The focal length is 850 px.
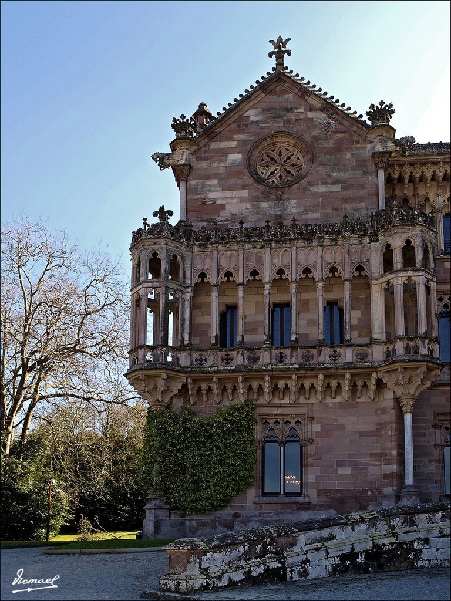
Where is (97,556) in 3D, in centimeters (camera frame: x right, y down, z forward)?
(-349, 696, 2306)

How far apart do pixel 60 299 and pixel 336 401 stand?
45.7 ft

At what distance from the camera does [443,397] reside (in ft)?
97.5

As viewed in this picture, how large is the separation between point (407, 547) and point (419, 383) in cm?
895

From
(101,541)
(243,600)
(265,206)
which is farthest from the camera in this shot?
(265,206)

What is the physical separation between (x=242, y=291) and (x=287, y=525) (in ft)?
42.4

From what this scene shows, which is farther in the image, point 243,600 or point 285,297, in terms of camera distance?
point 285,297

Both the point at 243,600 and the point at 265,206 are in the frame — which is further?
the point at 265,206

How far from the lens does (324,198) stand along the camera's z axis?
31.8 metres

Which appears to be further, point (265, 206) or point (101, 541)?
point (265, 206)

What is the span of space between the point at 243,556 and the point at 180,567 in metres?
1.46

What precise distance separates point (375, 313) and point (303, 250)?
135 inches

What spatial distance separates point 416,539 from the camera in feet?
66.2

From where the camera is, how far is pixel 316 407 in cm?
2950

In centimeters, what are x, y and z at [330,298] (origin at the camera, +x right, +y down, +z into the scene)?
(380, -7, 3073)

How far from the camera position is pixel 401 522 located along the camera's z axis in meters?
20.1

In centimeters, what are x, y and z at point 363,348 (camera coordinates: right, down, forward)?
(477, 167, 2922)

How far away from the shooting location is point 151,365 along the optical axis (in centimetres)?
2909

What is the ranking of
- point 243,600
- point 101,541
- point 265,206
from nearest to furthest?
1. point 243,600
2. point 101,541
3. point 265,206

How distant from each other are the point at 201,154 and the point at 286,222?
14.6 feet

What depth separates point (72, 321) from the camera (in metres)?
37.6

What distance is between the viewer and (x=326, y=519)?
19438mm

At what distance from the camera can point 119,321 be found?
39.2 meters
